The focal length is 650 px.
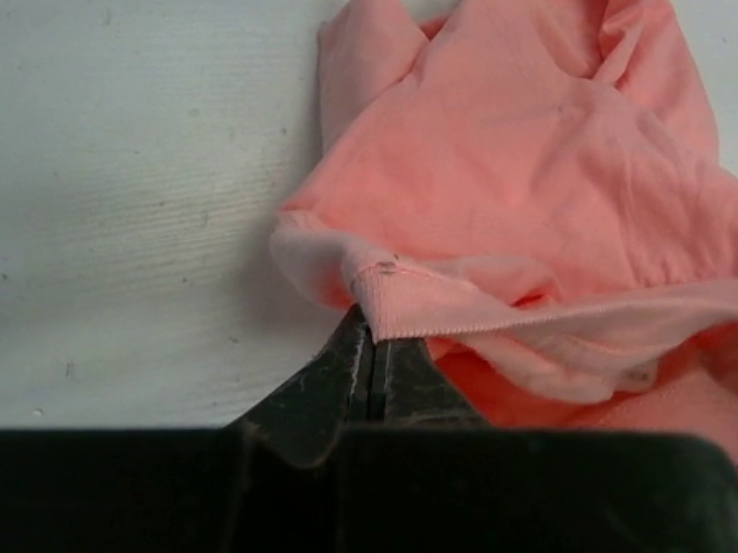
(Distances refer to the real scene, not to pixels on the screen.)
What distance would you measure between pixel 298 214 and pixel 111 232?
8.8 centimetres

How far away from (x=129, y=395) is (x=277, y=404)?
213mm

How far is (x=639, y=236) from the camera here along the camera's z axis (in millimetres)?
287

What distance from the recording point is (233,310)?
29.7 centimetres

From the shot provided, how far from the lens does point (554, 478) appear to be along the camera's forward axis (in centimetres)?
3.3

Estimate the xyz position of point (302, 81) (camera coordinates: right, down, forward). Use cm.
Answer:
(-3.2, -9.5, 31.2)

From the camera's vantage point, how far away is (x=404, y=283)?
0.470 feet

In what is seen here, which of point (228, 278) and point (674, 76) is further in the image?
point (674, 76)

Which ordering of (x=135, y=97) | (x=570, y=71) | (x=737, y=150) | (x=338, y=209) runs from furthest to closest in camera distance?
(x=737, y=150) → (x=570, y=71) → (x=135, y=97) → (x=338, y=209)

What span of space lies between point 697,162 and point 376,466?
0.301 metres

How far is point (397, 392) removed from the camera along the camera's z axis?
9.3 centimetres

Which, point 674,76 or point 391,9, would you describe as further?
point 674,76

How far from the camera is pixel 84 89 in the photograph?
0.921ft

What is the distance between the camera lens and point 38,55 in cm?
27.6

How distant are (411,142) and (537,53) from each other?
0.095m

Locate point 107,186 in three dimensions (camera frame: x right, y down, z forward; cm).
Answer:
(-11.2, -3.9, 28.2)

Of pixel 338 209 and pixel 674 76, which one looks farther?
pixel 674 76

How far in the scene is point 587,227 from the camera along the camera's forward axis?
11.43 inches

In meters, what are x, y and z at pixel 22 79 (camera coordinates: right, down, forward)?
(-0.145, -0.082, 0.273)

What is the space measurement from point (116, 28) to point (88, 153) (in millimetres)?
58

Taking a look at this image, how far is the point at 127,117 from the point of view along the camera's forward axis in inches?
11.26

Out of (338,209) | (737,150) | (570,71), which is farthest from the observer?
(737,150)
